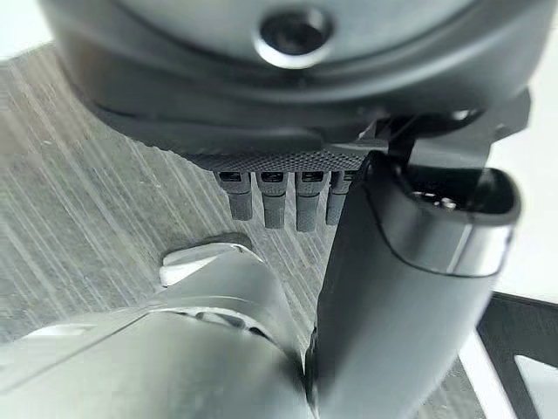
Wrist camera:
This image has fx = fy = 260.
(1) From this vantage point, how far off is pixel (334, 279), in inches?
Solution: About 3.2 inches from the camera.
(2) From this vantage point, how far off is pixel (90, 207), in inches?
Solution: About 18.4 inches from the camera.
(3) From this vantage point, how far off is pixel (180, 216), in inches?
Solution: About 19.5 inches from the camera.
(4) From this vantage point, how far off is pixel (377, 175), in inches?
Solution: About 2.5 inches from the camera.
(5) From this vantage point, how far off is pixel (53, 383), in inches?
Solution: About 2.9 inches from the camera.
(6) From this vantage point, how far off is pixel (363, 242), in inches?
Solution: About 2.6 inches from the camera.
